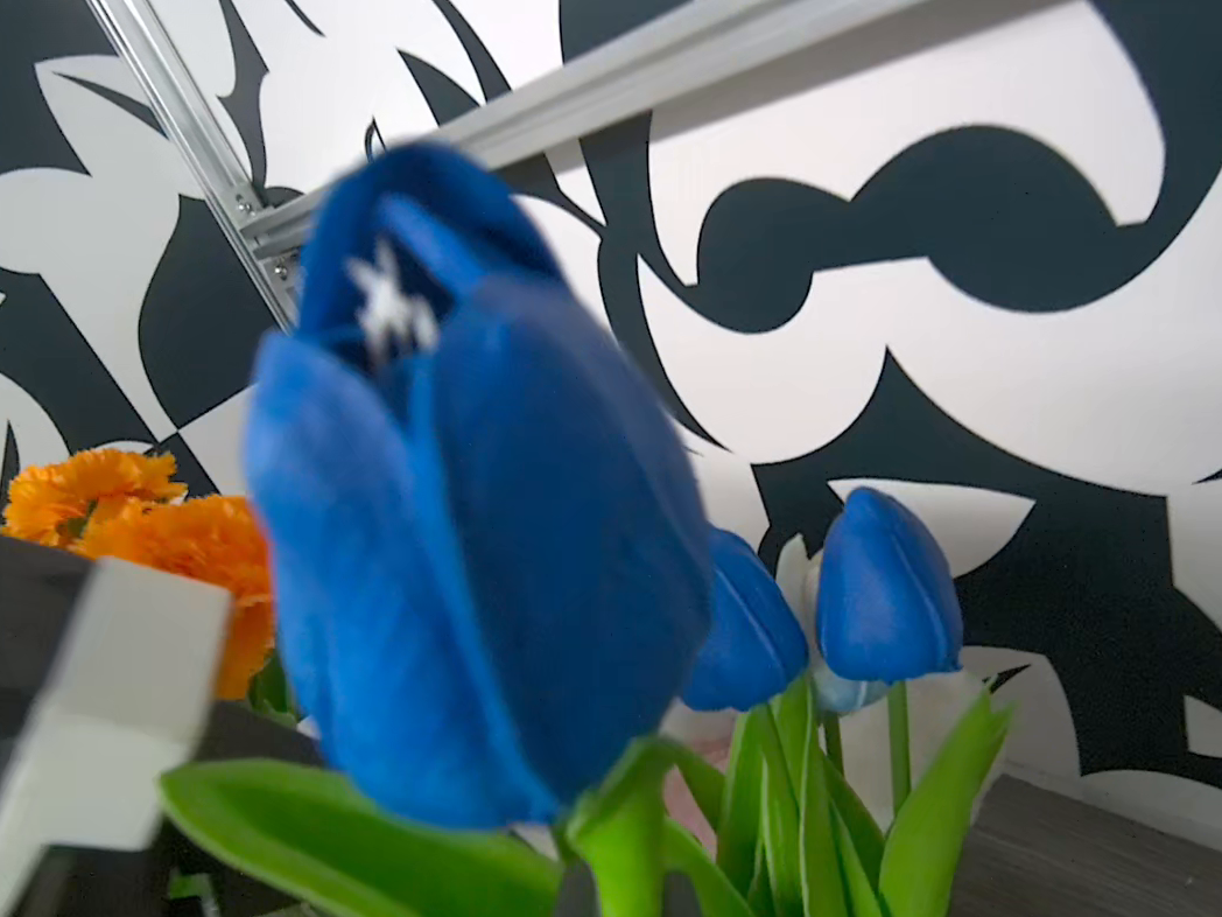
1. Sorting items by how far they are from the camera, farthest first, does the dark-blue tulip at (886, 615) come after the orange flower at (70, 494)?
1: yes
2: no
1
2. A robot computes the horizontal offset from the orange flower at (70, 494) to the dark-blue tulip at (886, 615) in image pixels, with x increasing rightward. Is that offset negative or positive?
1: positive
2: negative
1
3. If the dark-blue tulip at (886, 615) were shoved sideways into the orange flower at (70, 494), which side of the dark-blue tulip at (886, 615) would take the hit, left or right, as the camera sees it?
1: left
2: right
1
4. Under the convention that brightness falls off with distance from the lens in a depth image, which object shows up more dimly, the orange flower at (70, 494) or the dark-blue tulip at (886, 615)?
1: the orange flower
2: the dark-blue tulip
1
